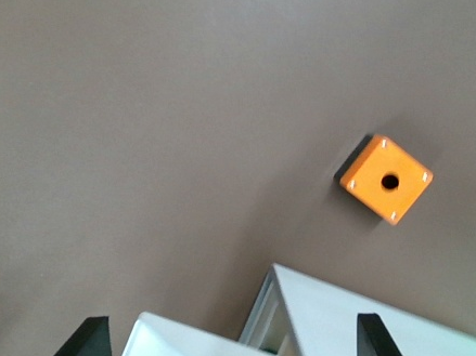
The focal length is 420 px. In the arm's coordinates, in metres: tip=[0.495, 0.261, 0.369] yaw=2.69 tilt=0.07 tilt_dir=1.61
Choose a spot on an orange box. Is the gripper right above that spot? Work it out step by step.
Orange box: at (385, 176)
Where the gripper would land: (240, 167)
Offset right in the image ≈ 0.168 m
Offset up in the image ≈ -0.006 m
Image right, in the arm's axes = (cos(yaw), sin(yaw)) = (cos(2.69), sin(2.69)) = (-0.900, 0.436)
Image up, in the arm's axes = (-sin(yaw), cos(yaw)) = (-0.436, -0.900)
Move = offset right × image right + offset up × image up = 0.168 × (-0.900, 0.436) + (-0.006) × (-0.436, -0.900) = (-0.149, 0.079) m
New position = tip + move = (0.495, 0.261) + (-0.149, 0.079) = (0.346, 0.340) m
Length of the move = √((-0.149)² + 0.079²) = 0.169 m
Lined up (within 0.02 m)? 0.169 ≥ 0.02, so no
